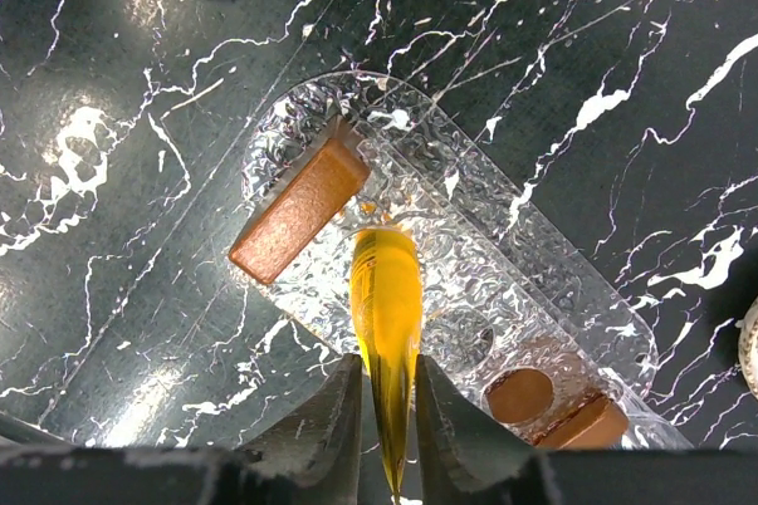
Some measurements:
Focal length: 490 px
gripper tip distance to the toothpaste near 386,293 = 2.4 cm
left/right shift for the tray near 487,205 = 5.0 cm right
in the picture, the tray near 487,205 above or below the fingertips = above
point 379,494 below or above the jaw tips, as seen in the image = below
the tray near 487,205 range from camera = 26.2 cm
